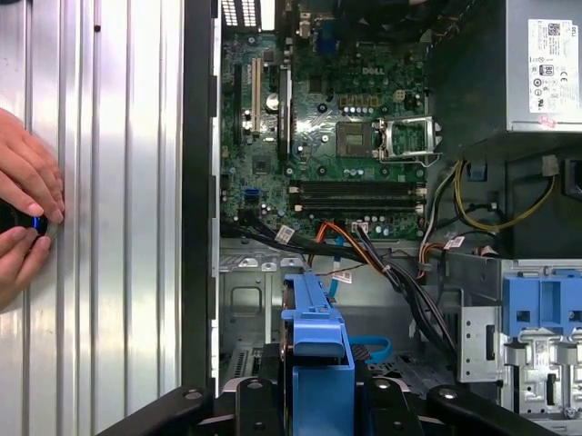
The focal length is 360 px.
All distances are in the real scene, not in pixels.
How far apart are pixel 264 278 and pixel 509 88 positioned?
0.31 metres

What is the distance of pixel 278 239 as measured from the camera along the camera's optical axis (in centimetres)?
35.9

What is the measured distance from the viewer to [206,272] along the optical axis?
26.7 cm

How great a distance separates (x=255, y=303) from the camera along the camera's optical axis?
43.7 cm

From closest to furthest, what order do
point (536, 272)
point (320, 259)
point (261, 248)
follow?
point (536, 272) < point (320, 259) < point (261, 248)

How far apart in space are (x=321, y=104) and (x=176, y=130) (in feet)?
0.58

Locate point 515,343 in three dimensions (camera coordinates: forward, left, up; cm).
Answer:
(28.7, -18.2, -9.8)

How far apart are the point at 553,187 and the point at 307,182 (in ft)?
0.83

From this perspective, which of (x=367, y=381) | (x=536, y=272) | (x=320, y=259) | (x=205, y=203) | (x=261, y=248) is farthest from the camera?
(x=261, y=248)

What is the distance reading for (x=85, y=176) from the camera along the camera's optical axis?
43.5cm

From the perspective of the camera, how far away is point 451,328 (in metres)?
0.38

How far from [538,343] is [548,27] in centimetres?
26.0

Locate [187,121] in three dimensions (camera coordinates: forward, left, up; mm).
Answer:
(266, 75, 75)

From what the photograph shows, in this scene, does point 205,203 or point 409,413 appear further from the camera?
point 205,203

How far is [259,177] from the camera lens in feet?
1.39

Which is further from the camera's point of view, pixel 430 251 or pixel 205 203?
pixel 430 251

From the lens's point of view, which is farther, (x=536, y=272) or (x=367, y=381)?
(x=536, y=272)

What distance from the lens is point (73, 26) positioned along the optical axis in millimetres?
437

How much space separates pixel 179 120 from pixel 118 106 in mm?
75

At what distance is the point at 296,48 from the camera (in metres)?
0.43

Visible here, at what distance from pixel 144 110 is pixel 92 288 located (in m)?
0.23

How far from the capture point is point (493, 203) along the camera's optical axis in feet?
1.46

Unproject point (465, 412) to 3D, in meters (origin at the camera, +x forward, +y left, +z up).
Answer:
(0.099, -0.049, -0.053)
